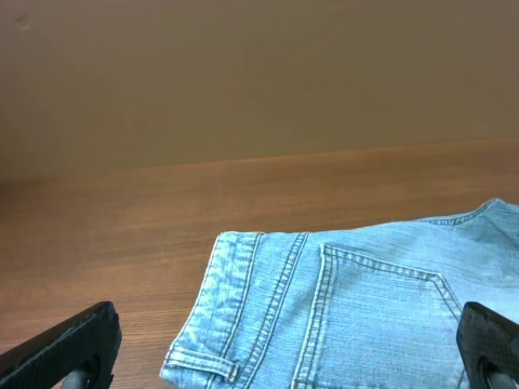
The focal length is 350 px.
The denim located at 328,308 lies roughly 20 cm from the fingertips.
